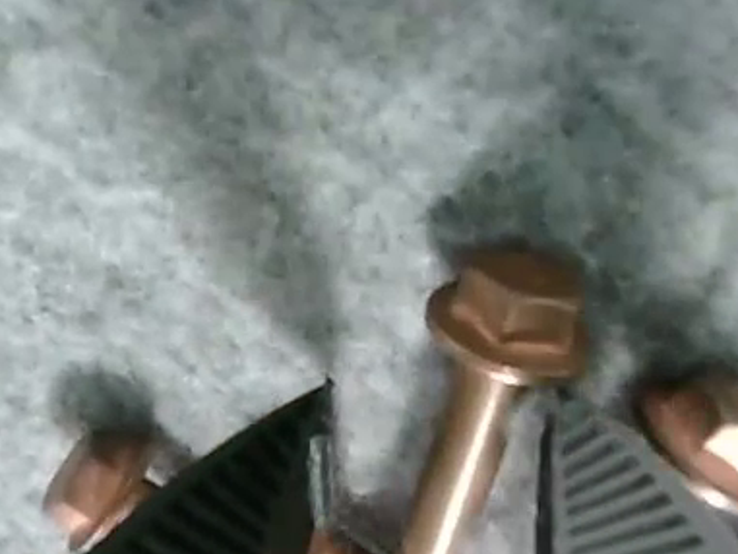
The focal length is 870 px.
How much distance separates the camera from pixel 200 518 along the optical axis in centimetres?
10.1

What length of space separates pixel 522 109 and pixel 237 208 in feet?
0.124

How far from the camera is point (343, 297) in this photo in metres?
0.116

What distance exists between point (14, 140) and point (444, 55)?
0.184 ft

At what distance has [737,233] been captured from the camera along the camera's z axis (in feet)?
0.334

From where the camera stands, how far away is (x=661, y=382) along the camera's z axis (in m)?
0.115

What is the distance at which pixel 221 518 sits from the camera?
0.336 ft

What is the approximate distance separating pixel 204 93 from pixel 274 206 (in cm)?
1.6

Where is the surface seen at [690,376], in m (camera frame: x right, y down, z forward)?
(0.041, 0.013, 0.113)

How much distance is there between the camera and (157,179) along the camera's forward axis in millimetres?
111

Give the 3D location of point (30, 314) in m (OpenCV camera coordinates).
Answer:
(-0.049, 0.006, 0.127)

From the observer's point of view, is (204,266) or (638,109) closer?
(638,109)

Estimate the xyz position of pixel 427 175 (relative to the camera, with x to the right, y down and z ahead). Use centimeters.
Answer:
(0.7, -1.2, 10.4)

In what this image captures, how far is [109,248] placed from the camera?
0.388 ft

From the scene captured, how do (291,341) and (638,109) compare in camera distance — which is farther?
(291,341)

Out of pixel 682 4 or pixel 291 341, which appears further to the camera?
pixel 291 341

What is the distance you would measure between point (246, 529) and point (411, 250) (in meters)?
0.039

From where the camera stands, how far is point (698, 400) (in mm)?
107

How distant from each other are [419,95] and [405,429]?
0.051 meters

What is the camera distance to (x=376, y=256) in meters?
0.112

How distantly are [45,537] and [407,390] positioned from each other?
77 mm
